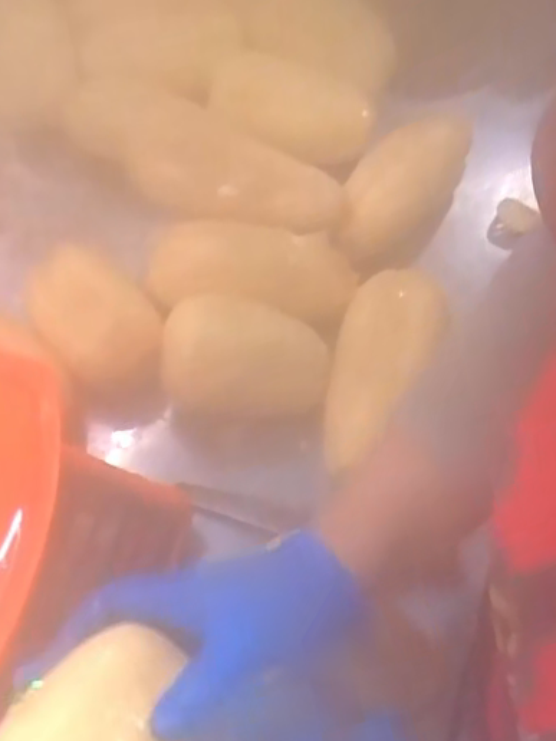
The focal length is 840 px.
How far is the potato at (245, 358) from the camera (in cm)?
63.3
